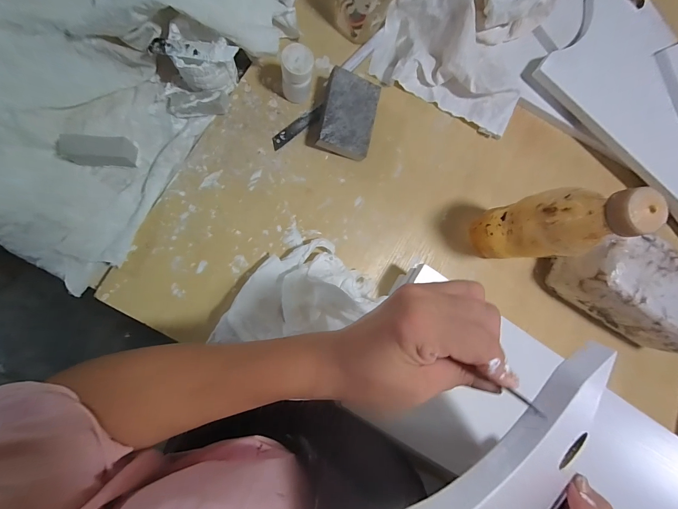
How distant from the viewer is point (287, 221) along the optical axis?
403mm

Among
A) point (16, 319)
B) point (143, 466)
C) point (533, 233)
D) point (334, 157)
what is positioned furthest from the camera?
point (16, 319)

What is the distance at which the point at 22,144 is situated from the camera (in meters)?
0.355

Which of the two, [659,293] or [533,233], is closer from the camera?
[533,233]

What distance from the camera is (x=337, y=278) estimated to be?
0.386m

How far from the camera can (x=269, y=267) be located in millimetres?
371

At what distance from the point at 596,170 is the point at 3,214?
2.655 ft

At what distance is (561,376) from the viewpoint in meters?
0.181

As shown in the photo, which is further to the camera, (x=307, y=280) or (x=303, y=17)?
(x=303, y=17)

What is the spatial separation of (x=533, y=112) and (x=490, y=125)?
0.085m

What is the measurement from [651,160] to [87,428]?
0.805 meters

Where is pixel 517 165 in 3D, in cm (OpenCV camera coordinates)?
(27.8, -13.7, 47.8)

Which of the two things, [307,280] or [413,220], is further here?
[413,220]

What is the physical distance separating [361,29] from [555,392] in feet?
1.493

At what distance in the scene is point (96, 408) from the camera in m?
0.218

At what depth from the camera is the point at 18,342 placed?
112.0cm

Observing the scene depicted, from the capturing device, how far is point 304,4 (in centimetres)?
42.5

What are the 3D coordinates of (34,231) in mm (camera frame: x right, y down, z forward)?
(-365, -28, 361)

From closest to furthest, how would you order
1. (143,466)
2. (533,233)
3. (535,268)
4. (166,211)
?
(143,466)
(533,233)
(166,211)
(535,268)

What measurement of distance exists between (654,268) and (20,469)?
0.609 meters

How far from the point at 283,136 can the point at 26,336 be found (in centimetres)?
141.1

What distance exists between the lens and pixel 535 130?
0.479m

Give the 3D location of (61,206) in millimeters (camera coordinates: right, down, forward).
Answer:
(-338, -58, 367)
